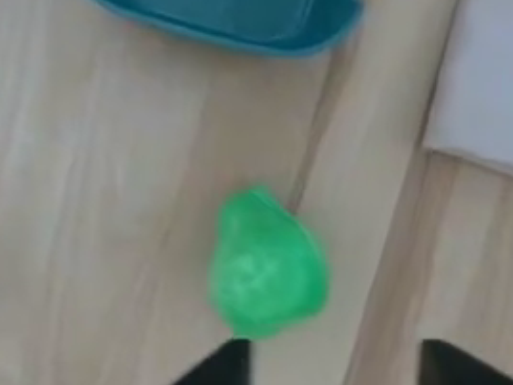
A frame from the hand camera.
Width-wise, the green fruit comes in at 5 cm.
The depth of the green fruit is 24 cm.
